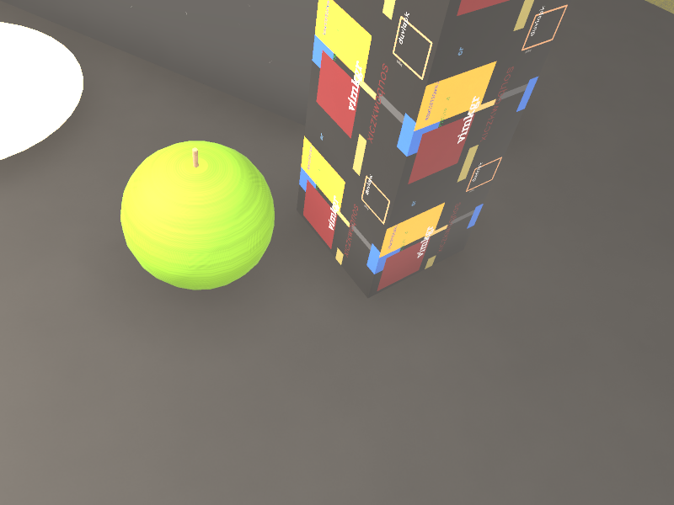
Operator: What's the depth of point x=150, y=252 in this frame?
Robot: That's 30.8 cm.
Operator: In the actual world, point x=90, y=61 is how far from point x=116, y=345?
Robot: 23.4 cm or so.
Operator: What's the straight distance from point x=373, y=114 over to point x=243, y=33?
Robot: I'd say 16.6 cm.
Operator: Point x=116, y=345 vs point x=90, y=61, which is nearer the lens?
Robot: Point x=116, y=345, it seems.
